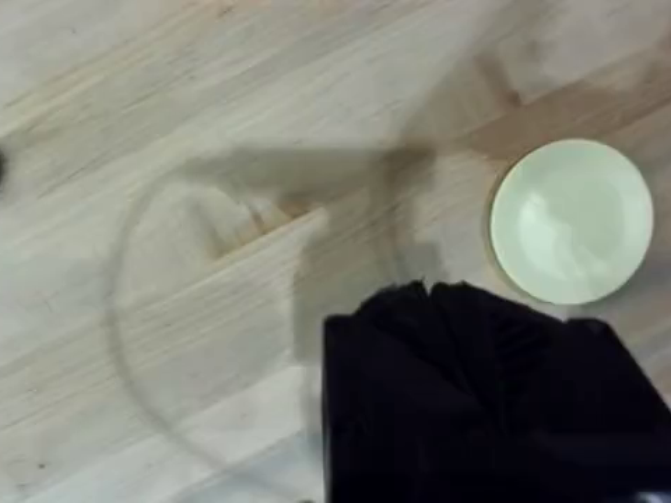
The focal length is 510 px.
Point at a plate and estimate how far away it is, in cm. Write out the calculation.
Pixel: (572, 211)
Edges: (489, 222), (653, 222)
Apparent span = 653 - 489 = 164 px
Physical span: about 11.4 cm
Distance from the camera = focal length * physical span / apparent span = 510 * 11.4 / 164 = 35.5 cm
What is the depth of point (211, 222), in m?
0.354
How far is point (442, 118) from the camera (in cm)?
35.4
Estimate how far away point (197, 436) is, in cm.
36.5
